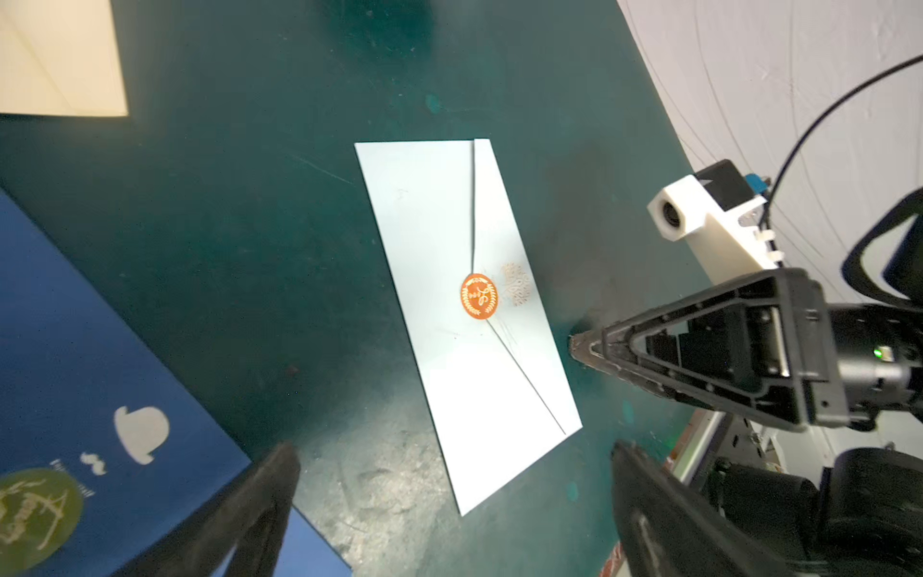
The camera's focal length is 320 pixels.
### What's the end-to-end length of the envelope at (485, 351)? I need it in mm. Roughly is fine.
About 218 mm.

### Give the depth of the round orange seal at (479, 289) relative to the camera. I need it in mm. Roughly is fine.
Around 223 mm.

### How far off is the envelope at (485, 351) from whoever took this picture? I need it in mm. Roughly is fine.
Close to 215 mm.

